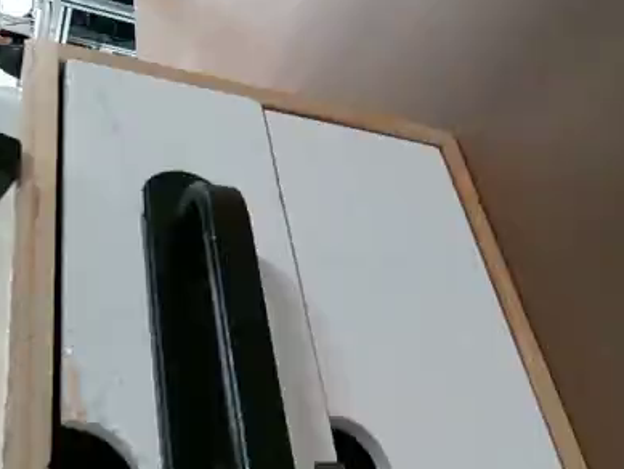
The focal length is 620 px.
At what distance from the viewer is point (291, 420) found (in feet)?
0.630

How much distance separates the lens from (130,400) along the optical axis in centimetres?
17.8

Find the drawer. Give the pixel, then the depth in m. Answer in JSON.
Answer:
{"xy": [111, 204], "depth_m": 0.216}

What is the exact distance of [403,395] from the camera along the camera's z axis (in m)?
0.221

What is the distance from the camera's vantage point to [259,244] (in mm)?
232

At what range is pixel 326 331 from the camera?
0.730 feet

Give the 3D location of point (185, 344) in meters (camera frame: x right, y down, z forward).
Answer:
(-0.036, 0.032, 0.177)

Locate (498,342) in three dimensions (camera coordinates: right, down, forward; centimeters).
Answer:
(7.9, 4.6, 25.9)

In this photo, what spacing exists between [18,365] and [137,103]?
120mm

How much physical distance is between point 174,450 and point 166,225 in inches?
2.84

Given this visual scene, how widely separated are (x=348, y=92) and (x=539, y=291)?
0.750ft

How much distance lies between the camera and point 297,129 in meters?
0.285

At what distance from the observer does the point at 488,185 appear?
1.018 feet

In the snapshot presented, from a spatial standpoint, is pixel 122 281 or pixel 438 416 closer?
pixel 122 281

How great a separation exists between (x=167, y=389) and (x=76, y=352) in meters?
0.031

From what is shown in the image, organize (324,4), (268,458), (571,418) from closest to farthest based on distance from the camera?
(268,458) < (571,418) < (324,4)

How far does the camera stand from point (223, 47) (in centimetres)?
71.4

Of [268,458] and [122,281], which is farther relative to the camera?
[122,281]
